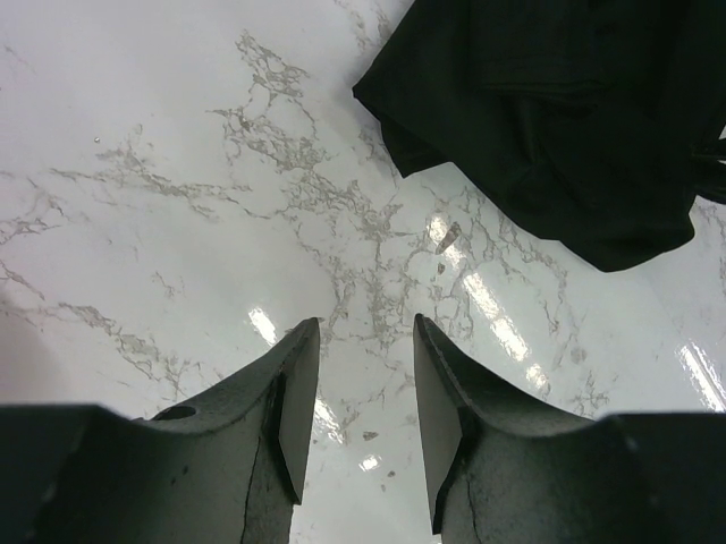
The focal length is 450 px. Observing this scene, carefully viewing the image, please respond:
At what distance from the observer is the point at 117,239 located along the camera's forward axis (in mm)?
277

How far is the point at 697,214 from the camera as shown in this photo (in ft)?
1.108

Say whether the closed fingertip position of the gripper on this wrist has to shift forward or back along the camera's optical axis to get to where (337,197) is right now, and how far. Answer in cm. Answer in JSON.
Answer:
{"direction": "forward", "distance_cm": 14.6}

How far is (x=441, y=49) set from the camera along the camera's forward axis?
0.873 ft

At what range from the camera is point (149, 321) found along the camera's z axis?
0.283 m

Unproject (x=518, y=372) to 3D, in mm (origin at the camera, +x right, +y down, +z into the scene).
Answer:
(110, 72, 325)

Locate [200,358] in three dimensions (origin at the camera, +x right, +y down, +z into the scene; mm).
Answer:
(-111, 56, 290)

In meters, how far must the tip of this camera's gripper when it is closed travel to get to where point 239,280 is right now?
0.164

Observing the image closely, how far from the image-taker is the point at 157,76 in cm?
27.3

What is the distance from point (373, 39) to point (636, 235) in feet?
0.729

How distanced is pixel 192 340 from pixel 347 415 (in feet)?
0.380

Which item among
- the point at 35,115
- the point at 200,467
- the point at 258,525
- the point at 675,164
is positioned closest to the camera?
the point at 200,467

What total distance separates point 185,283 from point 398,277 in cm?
14.0

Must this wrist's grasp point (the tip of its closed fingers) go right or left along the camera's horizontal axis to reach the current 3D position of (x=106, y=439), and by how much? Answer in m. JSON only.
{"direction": "left", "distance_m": 0.021}

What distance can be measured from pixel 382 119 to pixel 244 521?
0.248m

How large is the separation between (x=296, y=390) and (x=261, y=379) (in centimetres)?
1.3

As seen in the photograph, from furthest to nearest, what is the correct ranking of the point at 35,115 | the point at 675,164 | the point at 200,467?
the point at 675,164
the point at 35,115
the point at 200,467

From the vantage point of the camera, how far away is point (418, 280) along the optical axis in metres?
0.308

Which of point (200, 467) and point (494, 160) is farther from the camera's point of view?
point (494, 160)

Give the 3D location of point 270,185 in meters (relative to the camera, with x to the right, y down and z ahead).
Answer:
(-0.064, -0.057, 0.288)

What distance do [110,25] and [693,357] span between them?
47.4 centimetres

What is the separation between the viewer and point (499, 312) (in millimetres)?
319

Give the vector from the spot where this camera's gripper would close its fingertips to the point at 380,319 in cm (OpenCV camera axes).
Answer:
(0.9, 1.3, 15.7)

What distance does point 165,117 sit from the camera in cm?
27.5

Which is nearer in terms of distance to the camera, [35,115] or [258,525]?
[258,525]

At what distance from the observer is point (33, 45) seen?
0.858 feet

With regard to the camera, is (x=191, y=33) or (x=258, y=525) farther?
(x=191, y=33)
